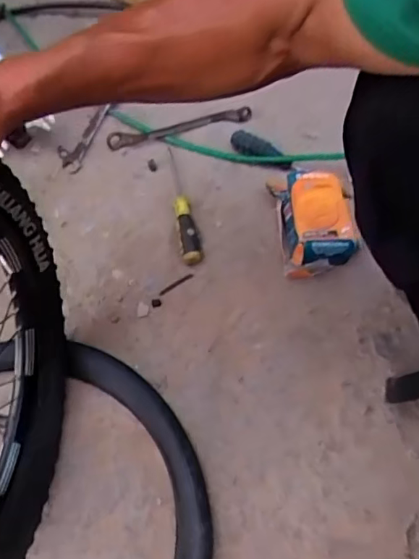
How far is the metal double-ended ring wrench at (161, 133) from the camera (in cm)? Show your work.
Edges: (107, 142), (251, 111)
True size across the line of sight: about 22.9 cm
Apparent size = sqrt((251 - 107)^2 + (142 - 111)^2) = 147 px
Focal length: about 530 px
Depth = focal length * true size / apparent size = 530 * 22.9 / 147 = 82.6 cm
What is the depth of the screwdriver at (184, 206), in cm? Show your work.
Edges: (171, 148), (191, 265)
True size across the line of sight: about 17.0 cm
Apparent size = sqrt((191 - 171)^2 + (265 - 148)^2) = 119 px
Depth = focal length * true size / apparent size = 530 * 17.0 / 119 = 75.7 cm
